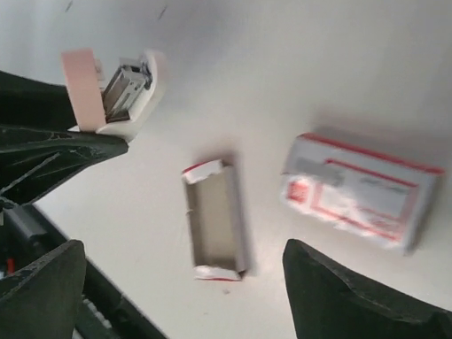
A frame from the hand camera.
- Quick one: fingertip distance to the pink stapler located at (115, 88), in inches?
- 4 in.
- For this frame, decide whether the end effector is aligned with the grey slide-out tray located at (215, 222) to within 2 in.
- No.
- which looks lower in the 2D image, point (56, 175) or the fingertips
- The fingertips.
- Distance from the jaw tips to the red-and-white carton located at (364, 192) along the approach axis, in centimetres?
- 3 cm.
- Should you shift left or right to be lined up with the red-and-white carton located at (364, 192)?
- Right.
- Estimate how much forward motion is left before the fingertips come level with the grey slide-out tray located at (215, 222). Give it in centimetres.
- 7 cm.
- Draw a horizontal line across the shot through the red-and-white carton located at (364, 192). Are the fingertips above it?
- No.
